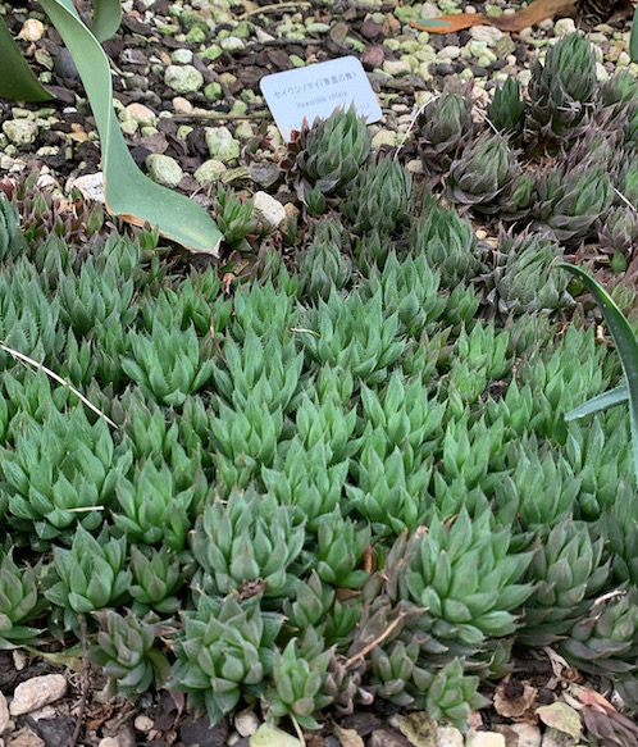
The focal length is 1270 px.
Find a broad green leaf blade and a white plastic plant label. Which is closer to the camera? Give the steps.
Broad green leaf blade: pixel (600, 402), depth ≈ 68.7 cm
White plastic plant label: pixel (319, 94), depth ≈ 111.2 cm
Compare the depths: 68.7 < 111.2
Closer to the camera: broad green leaf blade
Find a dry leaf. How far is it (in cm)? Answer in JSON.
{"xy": [561, 719], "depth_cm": 65.1}
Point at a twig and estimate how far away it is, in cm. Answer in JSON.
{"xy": [376, 641], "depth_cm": 62.7}
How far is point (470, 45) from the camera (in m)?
1.295
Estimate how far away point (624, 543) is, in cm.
66.8
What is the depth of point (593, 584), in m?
0.660
